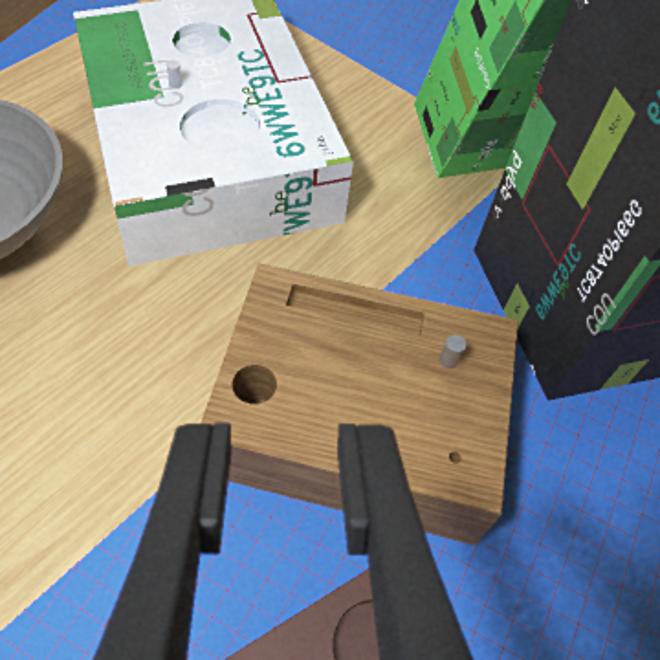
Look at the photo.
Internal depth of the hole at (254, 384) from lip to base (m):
0.026 m
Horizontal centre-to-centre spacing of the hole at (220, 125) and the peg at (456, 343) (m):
0.151 m
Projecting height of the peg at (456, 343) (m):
0.012 m
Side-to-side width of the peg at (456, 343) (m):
0.007 m
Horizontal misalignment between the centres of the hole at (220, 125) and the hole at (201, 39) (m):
0.066 m
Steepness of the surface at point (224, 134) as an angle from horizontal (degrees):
0°
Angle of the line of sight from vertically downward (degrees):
34°
